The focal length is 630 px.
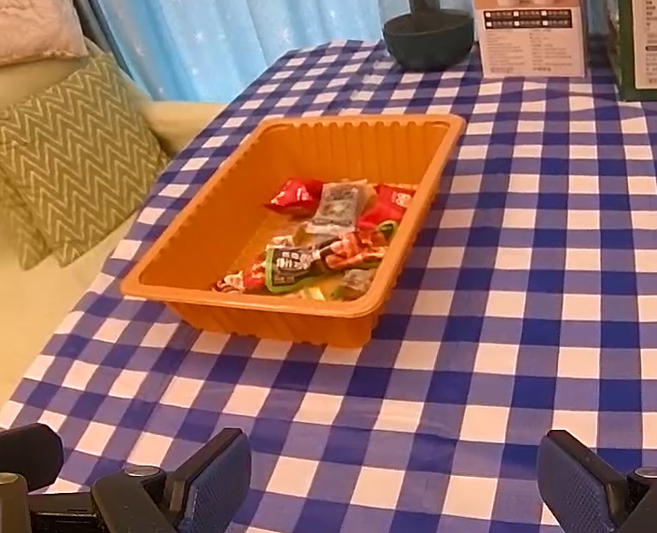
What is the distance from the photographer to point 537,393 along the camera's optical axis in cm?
38.6

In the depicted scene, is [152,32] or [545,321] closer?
[545,321]

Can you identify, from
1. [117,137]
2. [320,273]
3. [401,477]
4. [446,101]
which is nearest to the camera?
[401,477]

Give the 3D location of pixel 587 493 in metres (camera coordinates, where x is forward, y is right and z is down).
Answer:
(0.096, 0.043, 0.038)

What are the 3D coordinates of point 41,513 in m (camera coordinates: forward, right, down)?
(0.083, -0.043, 0.036)

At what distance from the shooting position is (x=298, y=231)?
57.4 centimetres

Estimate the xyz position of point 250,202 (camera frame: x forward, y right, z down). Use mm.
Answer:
(609, -75, -61)

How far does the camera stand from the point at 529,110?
0.68m

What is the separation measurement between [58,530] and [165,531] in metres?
0.02

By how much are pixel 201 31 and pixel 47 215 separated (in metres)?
0.56

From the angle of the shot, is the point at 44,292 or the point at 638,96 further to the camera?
the point at 44,292

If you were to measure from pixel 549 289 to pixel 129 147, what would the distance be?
1.19 meters

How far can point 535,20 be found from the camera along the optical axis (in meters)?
0.71

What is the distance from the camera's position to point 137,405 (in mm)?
466

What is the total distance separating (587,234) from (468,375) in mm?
176

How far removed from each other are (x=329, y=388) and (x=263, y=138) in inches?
11.73

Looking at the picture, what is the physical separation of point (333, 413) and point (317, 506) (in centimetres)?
7.2

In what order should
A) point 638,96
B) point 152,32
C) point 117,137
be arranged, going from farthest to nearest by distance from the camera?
point 152,32 → point 117,137 → point 638,96

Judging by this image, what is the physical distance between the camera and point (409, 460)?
1.222ft

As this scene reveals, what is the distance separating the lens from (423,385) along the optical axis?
16.41 inches

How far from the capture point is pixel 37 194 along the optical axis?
1310mm

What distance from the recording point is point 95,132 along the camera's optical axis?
1376mm

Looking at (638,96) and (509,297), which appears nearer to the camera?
(509,297)
